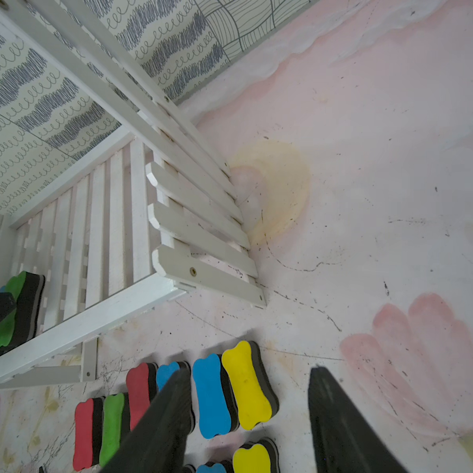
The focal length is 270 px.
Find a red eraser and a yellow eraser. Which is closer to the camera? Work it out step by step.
Red eraser: at (141, 377), depth ≈ 33.2 cm
Yellow eraser: at (254, 395), depth ≈ 25.8 cm
Compare the depths: 25.8 < 33.2
Closer: yellow eraser
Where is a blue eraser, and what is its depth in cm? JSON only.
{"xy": [217, 409], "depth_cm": 27.2}
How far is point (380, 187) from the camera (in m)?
0.289
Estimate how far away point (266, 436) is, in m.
0.261
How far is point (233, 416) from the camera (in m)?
0.266
